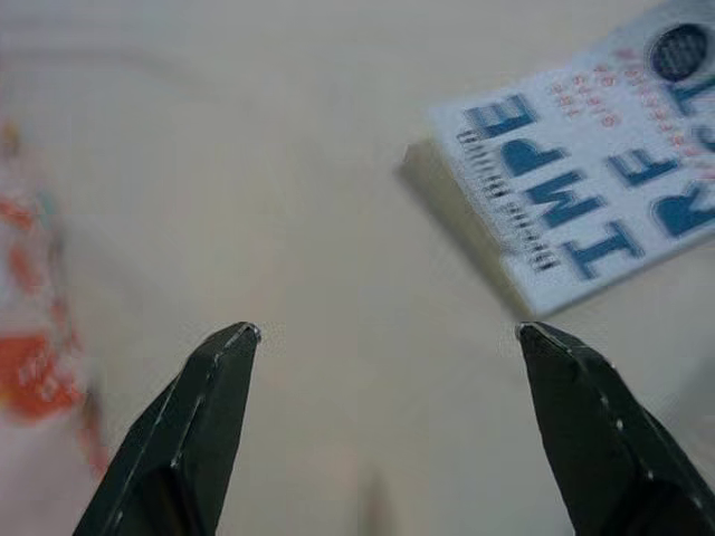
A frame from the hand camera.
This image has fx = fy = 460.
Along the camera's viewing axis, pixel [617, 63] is 0.295m out.
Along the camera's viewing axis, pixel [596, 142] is 0.278m out.
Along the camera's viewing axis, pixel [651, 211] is 0.261m out.
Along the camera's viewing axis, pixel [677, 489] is 0.061m out.
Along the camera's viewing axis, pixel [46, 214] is 0.305m out.
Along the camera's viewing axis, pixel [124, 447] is 0.068m out.
